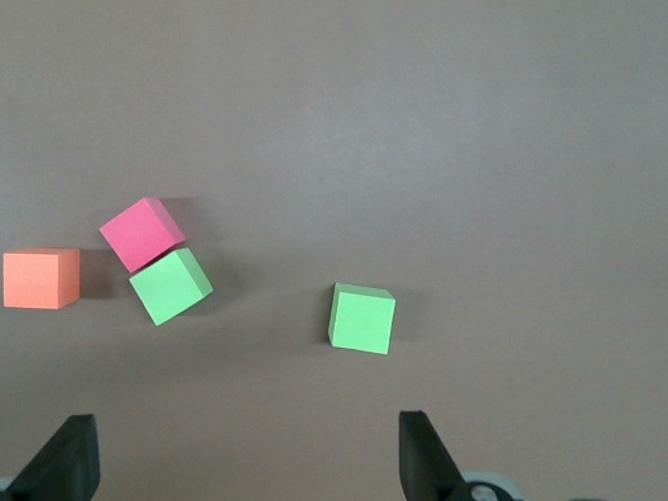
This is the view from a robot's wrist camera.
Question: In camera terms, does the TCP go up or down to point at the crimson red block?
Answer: Up

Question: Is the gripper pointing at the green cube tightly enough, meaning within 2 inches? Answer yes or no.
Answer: No

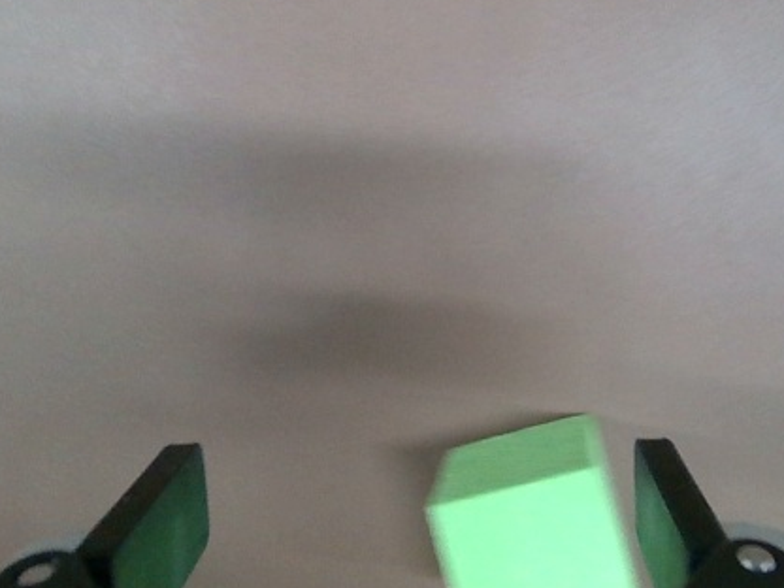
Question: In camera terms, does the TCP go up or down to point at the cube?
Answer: Down

